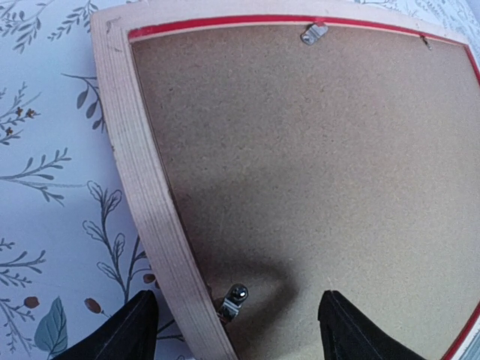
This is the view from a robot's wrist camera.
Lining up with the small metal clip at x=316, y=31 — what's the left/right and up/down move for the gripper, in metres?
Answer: right 0.04 m, then up 0.11 m
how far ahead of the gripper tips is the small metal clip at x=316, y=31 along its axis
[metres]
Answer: around 0.09 m
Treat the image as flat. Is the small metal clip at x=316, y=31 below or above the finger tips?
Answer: above
